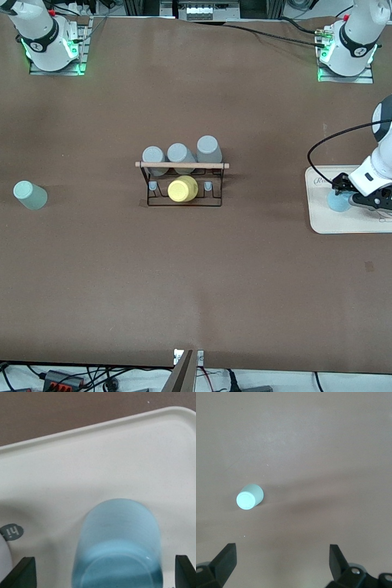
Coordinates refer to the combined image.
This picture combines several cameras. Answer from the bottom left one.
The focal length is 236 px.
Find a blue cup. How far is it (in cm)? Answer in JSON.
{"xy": [118, 557], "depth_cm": 13.4}
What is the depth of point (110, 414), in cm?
21.2
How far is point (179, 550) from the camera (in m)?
0.22
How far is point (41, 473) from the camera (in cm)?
21.5
